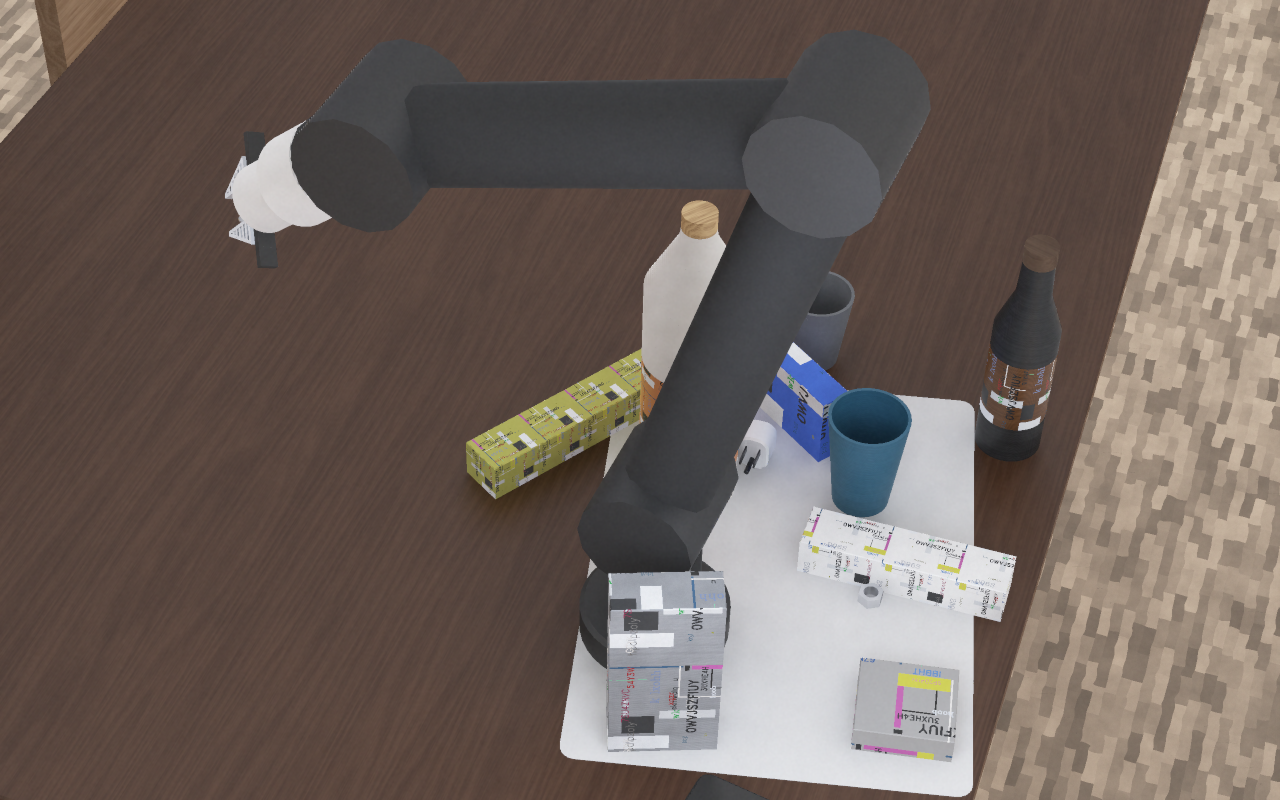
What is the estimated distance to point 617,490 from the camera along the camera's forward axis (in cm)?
180.6

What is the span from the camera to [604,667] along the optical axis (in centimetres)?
192.4

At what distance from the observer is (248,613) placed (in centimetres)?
196.4

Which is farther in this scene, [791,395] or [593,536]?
[791,395]

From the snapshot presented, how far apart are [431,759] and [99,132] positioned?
0.904 m

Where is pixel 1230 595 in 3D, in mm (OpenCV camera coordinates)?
(757, 251, 2976)

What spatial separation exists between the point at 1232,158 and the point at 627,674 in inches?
84.40

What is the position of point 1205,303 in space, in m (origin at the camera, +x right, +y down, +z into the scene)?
(0.824, -0.141, 3.385)

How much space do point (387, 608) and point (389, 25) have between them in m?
0.857

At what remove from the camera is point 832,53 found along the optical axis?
1533mm

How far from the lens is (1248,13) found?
3922mm

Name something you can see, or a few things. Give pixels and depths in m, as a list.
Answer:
- nut (868, 600): 1.975 m

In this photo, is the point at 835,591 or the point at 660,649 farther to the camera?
the point at 835,591

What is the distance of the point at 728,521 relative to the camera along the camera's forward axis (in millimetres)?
2052

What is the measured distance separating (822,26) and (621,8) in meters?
0.227

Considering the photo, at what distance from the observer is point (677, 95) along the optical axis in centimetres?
155.4

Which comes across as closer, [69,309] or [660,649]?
[660,649]

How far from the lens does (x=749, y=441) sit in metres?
2.077
